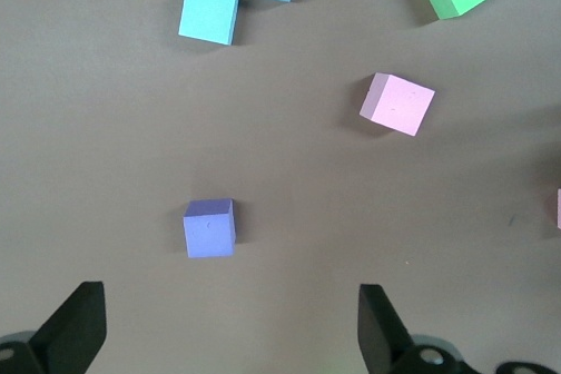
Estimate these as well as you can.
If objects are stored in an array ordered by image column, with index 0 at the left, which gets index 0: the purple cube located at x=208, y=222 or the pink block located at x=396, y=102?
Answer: The purple cube.
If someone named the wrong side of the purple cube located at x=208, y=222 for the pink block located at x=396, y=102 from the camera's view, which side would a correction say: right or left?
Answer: Right.
